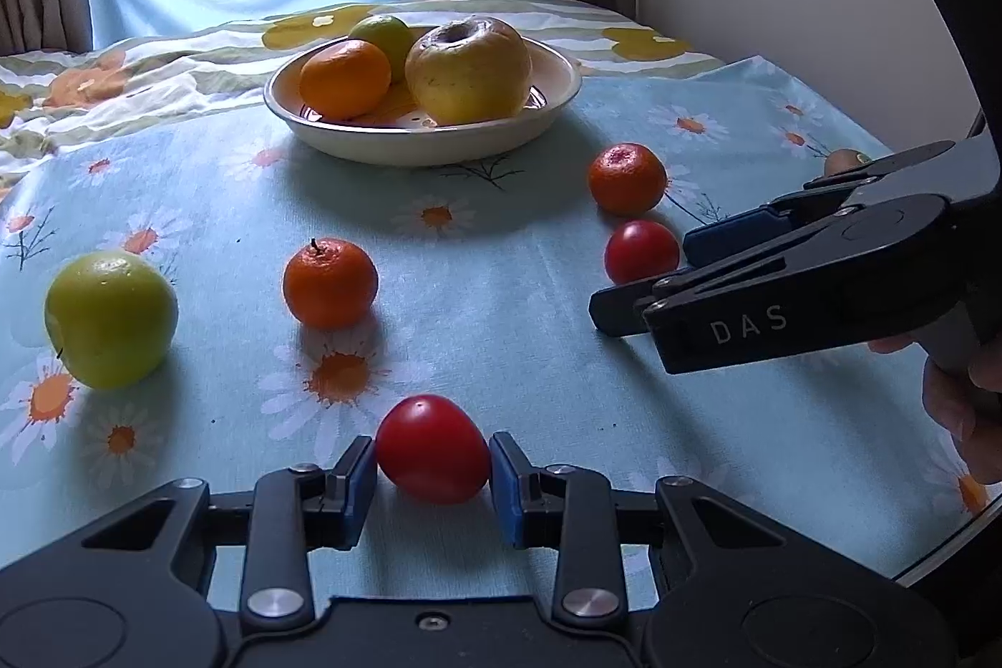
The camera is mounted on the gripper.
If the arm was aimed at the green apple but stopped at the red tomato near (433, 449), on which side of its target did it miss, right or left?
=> right
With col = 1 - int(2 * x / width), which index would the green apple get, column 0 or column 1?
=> column 1
